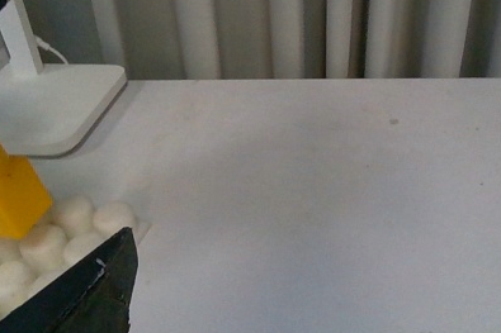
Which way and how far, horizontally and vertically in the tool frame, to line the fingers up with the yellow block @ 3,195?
Left by 15.9 cm; down by 9.2 cm.

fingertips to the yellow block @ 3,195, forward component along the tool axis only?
Approx. 13.3 cm.

